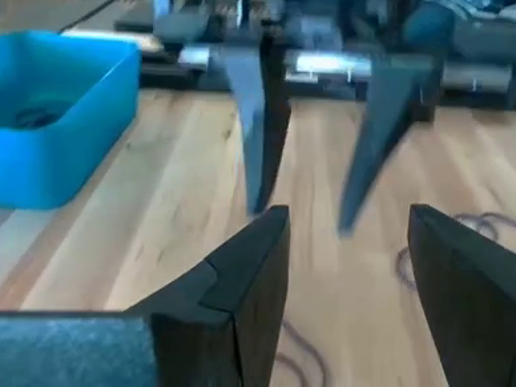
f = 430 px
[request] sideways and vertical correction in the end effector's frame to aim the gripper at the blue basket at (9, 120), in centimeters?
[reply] 29.2 centimeters left, then 5.2 centimeters down
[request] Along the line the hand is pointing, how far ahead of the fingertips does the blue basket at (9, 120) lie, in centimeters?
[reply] roughly 28.1 centimeters
